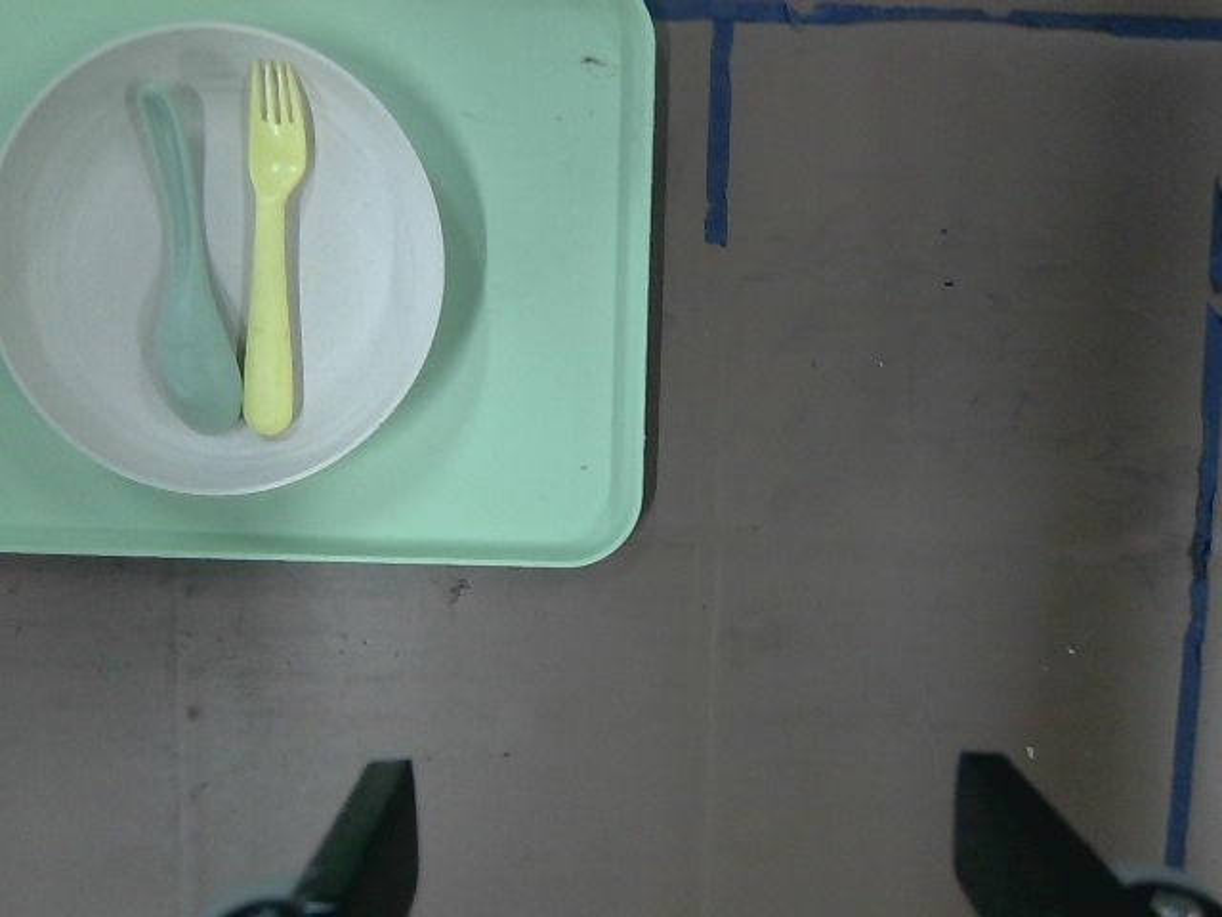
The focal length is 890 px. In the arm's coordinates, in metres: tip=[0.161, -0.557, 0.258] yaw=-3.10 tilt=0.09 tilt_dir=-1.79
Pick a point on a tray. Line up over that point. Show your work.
Tray: pixel (506, 459)
Spot straight below the gripper: (633, 576)
Gap right in the image ≈ -0.058 m
Gap up in the image ≈ 0.056 m
Image right, in the arm's axes = (cos(yaw), sin(yaw)) = (cos(-3.10), sin(-3.10)) = (-0.999, -0.042)
Image up, in the arm's axes = (-sin(yaw), cos(yaw)) = (0.042, -0.999)
Move = gap right × image right + gap up × image up = -0.058 × (-0.999, -0.042) + 0.056 × (0.042, -0.999) = (0.060, -0.054) m
Goal = tip + move = (0.161, -0.557) + (0.060, -0.054) = (0.221, -0.611) m
Length of the move = √(0.060² + (-0.054)²) = 0.081 m
Lined up to begin with (within 0.02 m)? 0.081 ≥ 0.02, so no
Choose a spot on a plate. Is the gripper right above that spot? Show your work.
Plate: pixel (83, 243)
Spot straight below the gripper: (633, 576)
Gap right in the image ≈ -0.245 m
Gap up in the image ≈ 0.157 m
Image right, in the arm's axes = (cos(yaw), sin(yaw)) = (cos(-3.10), sin(-3.10)) = (-0.999, -0.042)
Image up, in the arm's axes = (-sin(yaw), cos(yaw)) = (0.042, -0.999)
Move = gap right × image right + gap up × image up = -0.245 × (-0.999, -0.042) + 0.157 × (0.042, -0.999) = (0.251, -0.147) m
Goal = tip + move = (0.161, -0.557) + (0.251, -0.147) = (0.412, -0.704) m
Length of the move = √(0.251² + (-0.147)²) = 0.291 m
Lined up (within 0.02 m)? 0.291 ≥ 0.02, so no
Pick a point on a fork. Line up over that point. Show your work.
Fork: pixel (277, 153)
Spot straight below the gripper: (633, 576)
Gap right in the image ≈ -0.153 m
Gap up in the image ≈ 0.193 m
Image right, in the arm's axes = (cos(yaw), sin(yaw)) = (cos(-3.10), sin(-3.10)) = (-0.999, -0.042)
Image up, in the arm's axes = (-sin(yaw), cos(yaw)) = (0.042, -0.999)
Move = gap right × image right + gap up × image up = -0.153 × (-0.999, -0.042) + 0.193 × (0.042, -0.999) = (0.161, -0.186) m
Goal = tip + move = (0.161, -0.557) + (0.161, -0.186) = (0.322, -0.743) m
Length of the move = √(0.161² + (-0.186)²) = 0.246 m
Lined up to begin with (within 0.02 m)? 0.246 ≥ 0.02, so no
